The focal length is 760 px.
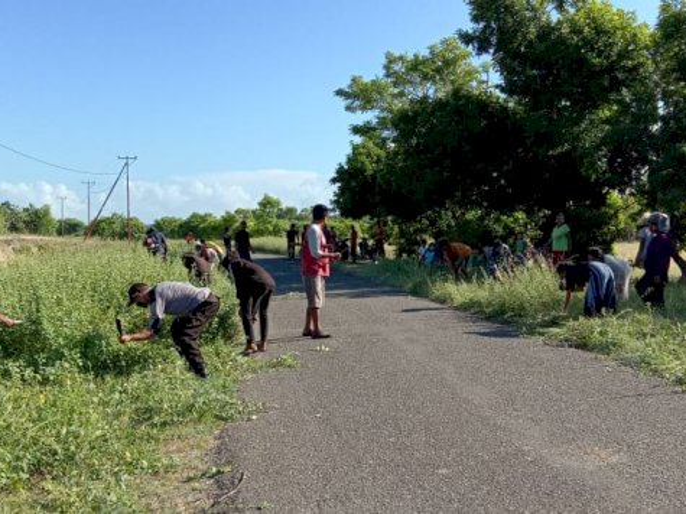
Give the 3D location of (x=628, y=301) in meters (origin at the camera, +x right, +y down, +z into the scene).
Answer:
(4.14, 0.64, 11.21)

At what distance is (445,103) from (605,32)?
15.0 feet

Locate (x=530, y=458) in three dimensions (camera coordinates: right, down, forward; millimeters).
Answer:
(1214, 1306, 4987)

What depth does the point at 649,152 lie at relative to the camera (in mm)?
16801

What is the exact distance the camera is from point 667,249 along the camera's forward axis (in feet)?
34.6

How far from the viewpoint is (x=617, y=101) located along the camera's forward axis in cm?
1798

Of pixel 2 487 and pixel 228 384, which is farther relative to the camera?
pixel 228 384

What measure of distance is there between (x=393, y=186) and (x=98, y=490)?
2289 centimetres

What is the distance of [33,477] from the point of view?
4.96 m

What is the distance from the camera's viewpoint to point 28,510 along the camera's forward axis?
427 centimetres

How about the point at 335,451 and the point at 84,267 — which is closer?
the point at 335,451

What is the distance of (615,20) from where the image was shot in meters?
18.6

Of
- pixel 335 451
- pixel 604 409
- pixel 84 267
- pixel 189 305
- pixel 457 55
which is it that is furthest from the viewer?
pixel 457 55

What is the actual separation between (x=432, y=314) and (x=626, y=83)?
962 centimetres

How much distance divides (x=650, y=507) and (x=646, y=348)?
4.49 metres

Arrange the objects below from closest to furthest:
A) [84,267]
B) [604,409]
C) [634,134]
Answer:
[604,409] < [84,267] < [634,134]

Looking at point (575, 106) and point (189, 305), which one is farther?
point (575, 106)

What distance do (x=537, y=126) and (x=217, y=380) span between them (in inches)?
538

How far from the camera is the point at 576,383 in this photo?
23.6ft

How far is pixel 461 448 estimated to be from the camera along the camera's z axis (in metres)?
5.22

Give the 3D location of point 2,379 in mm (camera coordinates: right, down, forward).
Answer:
(-3257, 1167, 7132)

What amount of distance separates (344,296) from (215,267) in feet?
9.60

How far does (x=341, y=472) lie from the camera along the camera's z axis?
4793 mm
